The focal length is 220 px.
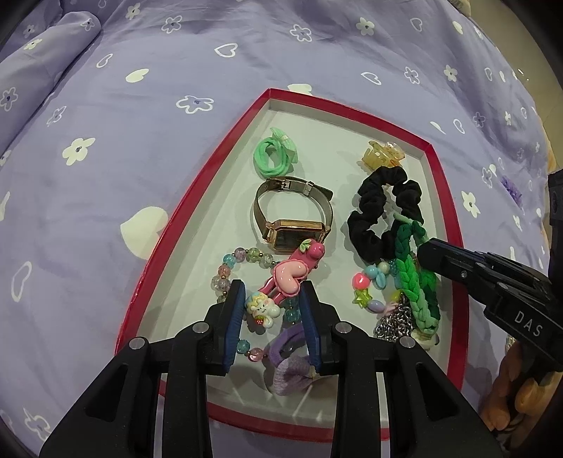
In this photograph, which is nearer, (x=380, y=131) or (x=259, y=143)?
(x=259, y=143)

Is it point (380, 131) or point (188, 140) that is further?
point (380, 131)

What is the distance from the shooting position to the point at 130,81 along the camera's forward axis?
0.20m

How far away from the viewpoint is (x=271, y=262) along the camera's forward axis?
13.9cm

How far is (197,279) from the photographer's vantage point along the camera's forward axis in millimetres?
129

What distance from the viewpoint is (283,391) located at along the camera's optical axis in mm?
93

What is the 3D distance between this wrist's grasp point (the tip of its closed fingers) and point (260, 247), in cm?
2.9

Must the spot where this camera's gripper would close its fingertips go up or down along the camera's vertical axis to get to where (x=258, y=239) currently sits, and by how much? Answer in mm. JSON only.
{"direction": "up", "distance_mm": 29}

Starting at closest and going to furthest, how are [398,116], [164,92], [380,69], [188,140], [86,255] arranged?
[86,255] → [188,140] → [164,92] → [398,116] → [380,69]

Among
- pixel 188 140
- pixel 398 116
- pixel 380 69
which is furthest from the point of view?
pixel 380 69

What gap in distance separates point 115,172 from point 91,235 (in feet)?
0.20

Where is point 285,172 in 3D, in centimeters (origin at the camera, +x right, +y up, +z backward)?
(1.1, 4.8, -17.4)

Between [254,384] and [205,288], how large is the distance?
6.5 centimetres

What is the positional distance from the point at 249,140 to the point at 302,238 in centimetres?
11.7

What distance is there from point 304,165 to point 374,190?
0.07 m

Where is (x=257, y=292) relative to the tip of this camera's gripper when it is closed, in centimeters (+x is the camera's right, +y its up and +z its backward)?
(-0.8, -0.1, 0.7)

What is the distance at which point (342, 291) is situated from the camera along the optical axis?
0.444 feet

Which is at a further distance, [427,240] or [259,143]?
[259,143]

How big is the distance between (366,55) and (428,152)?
25.1 centimetres

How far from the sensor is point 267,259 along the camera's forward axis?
140mm

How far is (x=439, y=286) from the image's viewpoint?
13.7 centimetres

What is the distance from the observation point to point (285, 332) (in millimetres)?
108

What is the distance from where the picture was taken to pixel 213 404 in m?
0.08

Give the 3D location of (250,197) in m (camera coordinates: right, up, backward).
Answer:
(-0.016, 0.026, -0.164)

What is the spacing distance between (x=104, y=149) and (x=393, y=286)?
0.28m

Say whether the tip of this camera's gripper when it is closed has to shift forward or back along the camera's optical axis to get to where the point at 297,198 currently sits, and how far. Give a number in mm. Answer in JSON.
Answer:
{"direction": "forward", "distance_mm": 39}

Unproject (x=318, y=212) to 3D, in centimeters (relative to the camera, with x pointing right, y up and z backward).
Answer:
(3.7, 1.4, -16.5)
